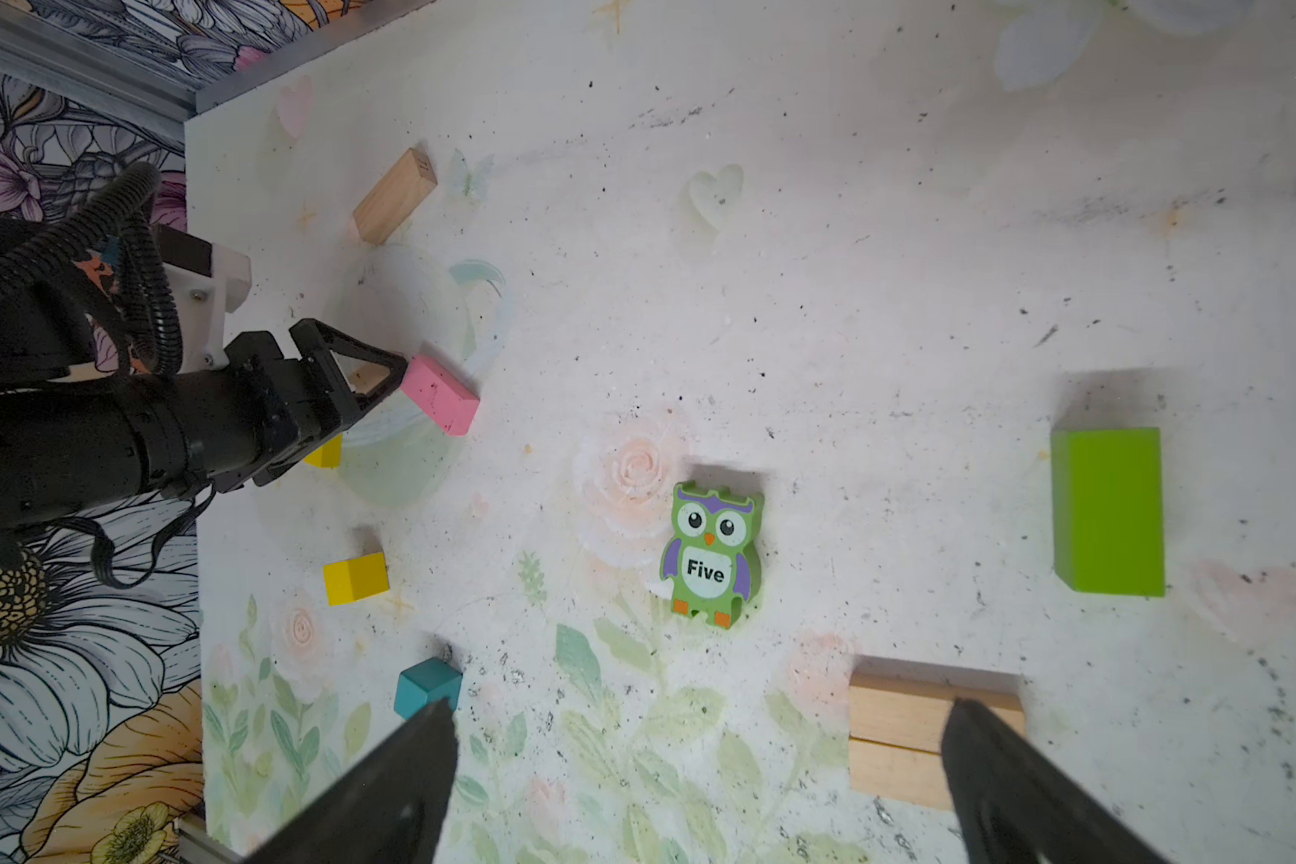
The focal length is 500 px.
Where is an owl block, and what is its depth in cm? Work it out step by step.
Pixel: (711, 558)
Edges: (703, 613), (726, 490)
Apparent size = √((726 − 703)² + (613 − 490)²) = 125 px
Physical size ≈ 6.5 cm
Distance = focal length × physical size ÷ apparent size = 500 × 6.5 ÷ 125 = 26.0 cm
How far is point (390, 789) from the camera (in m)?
0.07
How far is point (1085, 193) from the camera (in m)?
0.22
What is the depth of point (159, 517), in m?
0.54
